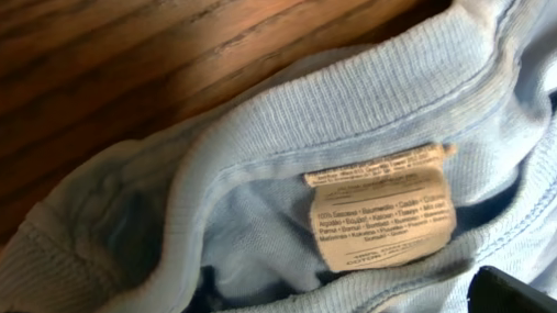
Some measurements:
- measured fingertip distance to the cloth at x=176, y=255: 3 cm
